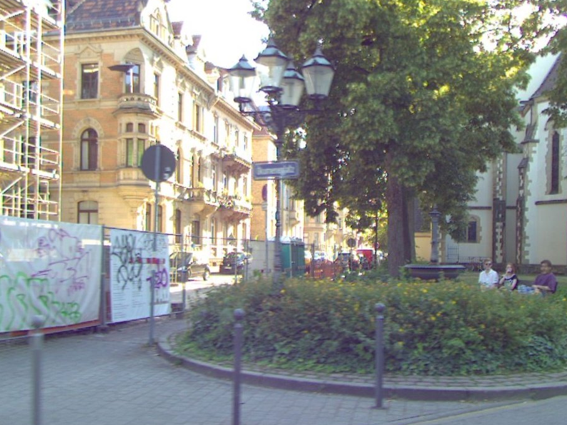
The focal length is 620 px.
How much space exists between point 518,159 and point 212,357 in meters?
41.6

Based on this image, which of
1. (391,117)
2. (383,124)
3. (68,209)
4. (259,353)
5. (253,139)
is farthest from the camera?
(253,139)

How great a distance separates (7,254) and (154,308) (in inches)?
191

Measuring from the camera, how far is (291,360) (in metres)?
7.59

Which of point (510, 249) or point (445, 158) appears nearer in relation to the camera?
point (445, 158)

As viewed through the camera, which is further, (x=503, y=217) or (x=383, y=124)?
(x=503, y=217)

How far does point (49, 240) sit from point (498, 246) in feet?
143

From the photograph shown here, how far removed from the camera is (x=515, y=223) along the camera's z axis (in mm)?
45002

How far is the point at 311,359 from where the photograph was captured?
756 centimetres

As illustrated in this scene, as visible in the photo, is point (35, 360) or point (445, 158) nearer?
point (35, 360)

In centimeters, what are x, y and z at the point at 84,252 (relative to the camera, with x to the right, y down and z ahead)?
(-363, 69, 1104)

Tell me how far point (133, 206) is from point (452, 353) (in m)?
29.3

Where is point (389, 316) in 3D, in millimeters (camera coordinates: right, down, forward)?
(1374, 1302, 8056)

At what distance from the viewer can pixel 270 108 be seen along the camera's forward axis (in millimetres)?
8751

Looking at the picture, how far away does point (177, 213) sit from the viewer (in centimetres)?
4292

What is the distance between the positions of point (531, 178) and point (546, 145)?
2.34 metres

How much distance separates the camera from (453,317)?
26.2ft

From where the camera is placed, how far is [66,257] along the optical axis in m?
10.5

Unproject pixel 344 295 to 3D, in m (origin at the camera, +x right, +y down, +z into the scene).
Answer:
(0.82, 1.08, 8.31)

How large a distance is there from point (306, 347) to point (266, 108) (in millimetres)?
3243

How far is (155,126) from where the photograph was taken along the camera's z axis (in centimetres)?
3781

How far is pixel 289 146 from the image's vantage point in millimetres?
23600

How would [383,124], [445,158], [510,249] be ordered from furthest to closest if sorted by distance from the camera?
[510,249], [445,158], [383,124]
